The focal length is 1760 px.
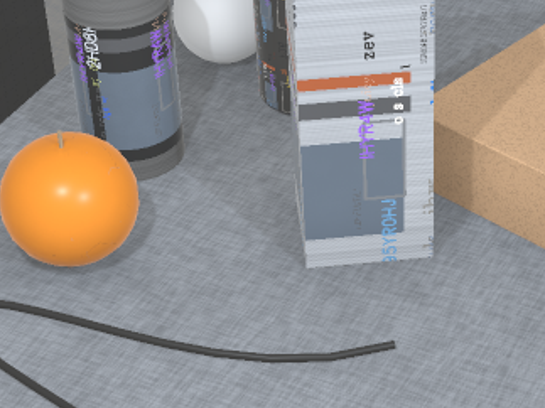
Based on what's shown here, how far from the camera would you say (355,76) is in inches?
36.74

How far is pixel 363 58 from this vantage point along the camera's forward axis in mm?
927

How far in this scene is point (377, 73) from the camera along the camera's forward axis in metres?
0.933

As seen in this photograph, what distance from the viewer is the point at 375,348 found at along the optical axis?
94.3 cm

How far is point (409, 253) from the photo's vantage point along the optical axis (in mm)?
1006

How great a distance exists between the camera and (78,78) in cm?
105.7

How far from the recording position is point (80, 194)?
0.975m
